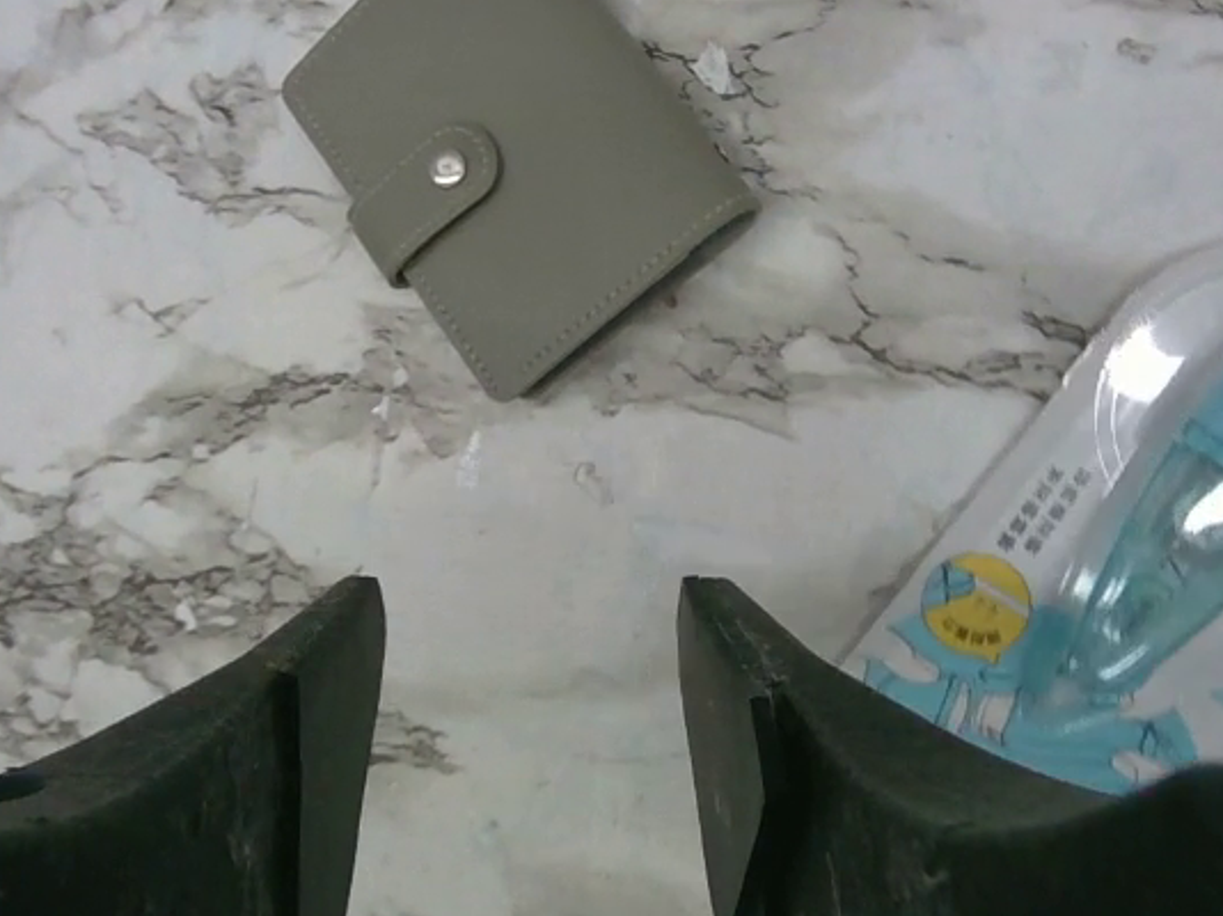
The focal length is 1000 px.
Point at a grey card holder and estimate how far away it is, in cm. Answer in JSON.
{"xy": [525, 163], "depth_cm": 23.3}
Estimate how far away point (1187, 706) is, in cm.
20.3
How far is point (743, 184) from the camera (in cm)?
22.2
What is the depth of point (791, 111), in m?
0.232
